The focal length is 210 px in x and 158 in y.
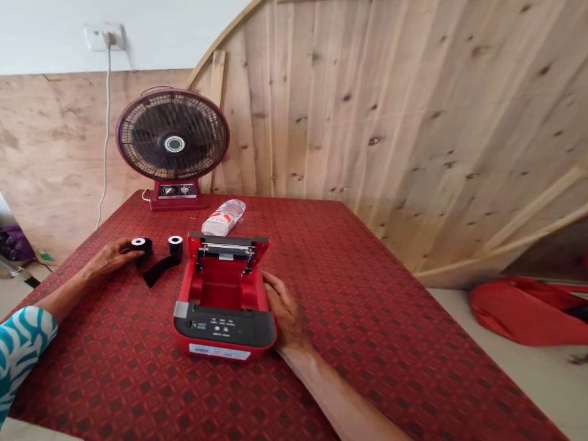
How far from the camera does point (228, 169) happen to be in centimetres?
81.2

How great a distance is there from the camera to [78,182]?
0.646m

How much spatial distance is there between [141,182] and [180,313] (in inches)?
31.66

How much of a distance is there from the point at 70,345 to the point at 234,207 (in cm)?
49.5

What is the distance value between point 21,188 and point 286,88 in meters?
1.234

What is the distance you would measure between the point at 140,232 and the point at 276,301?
0.380 m

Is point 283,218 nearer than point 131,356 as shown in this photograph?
No

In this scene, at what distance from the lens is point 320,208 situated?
791mm

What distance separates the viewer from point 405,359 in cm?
42.2

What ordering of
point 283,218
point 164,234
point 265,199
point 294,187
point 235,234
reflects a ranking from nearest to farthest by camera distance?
point 164,234 → point 235,234 → point 283,218 → point 265,199 → point 294,187

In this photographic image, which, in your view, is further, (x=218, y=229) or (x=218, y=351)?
(x=218, y=229)

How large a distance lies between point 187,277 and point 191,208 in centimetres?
37.0

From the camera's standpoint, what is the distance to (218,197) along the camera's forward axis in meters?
0.712

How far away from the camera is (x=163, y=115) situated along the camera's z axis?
506 mm

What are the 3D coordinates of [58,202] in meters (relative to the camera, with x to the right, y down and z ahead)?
(-1.068, -0.111, 0.656)

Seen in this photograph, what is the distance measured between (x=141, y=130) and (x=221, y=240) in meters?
0.536

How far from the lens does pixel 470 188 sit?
1.278 m

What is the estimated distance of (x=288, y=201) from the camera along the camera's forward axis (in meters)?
0.795

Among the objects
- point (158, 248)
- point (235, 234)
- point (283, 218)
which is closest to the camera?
point (158, 248)

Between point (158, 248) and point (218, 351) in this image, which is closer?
point (218, 351)

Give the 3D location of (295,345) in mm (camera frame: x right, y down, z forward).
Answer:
(-1, 211, 312)

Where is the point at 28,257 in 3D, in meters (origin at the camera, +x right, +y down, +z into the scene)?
(-1.543, 0.334, 0.765)

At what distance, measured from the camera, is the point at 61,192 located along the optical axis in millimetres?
636
